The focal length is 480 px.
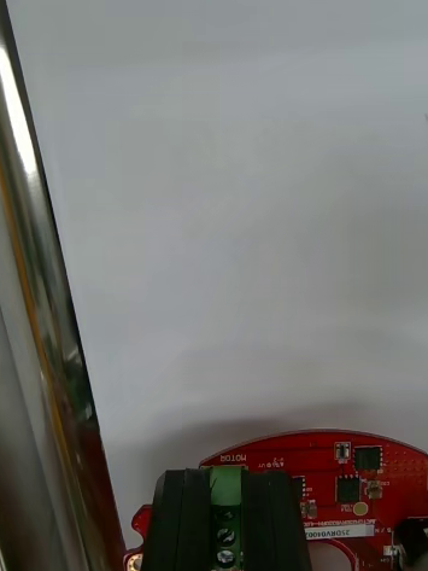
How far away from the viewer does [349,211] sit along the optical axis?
0.117 m

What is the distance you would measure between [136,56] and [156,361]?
0.073m

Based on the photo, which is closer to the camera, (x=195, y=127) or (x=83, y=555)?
(x=195, y=127)

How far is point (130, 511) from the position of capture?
132mm

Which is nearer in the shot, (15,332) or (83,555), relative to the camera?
(15,332)

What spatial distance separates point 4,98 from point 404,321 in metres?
0.112

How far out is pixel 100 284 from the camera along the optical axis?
11.7 cm

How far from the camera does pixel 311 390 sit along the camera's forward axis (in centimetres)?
12.8

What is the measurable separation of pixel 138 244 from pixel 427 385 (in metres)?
0.088

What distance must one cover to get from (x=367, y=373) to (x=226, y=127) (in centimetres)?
7.5

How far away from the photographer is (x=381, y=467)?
124mm

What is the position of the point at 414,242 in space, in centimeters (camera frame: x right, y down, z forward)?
(5.2, -1.1, 12.0)

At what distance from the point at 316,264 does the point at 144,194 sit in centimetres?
4.6

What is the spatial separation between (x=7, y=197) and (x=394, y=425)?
0.116 metres

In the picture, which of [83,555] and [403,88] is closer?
[403,88]

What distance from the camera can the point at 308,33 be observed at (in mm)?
106

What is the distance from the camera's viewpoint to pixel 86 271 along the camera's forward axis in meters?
0.116

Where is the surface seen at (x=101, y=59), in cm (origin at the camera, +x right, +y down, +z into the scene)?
(-2.5, -5.1, 10.4)

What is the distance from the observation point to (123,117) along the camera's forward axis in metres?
0.108

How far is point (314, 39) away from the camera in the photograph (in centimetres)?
10.6

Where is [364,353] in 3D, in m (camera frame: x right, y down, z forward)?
(0.040, 0.018, 0.127)
